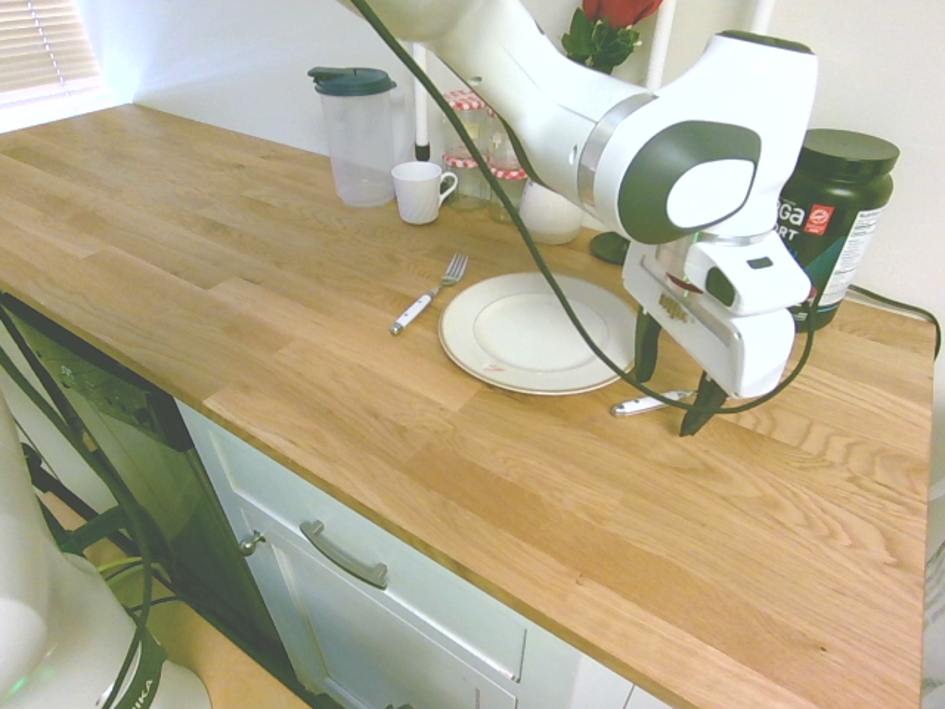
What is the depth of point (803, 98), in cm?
38.1
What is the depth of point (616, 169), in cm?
37.0
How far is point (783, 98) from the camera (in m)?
0.376
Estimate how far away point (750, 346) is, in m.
0.436
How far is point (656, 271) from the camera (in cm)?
54.9
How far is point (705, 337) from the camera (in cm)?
49.3
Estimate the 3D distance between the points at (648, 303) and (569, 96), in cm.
22.7
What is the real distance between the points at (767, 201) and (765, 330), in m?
0.095
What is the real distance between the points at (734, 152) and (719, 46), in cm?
8.1
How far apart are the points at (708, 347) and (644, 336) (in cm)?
11.2
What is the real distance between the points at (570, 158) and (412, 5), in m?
0.186
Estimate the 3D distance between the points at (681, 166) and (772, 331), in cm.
16.3
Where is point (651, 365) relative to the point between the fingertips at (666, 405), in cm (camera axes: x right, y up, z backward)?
-1.0, 4.2, -1.6
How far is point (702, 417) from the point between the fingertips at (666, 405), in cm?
6.3
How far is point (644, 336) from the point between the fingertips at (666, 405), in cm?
7.7
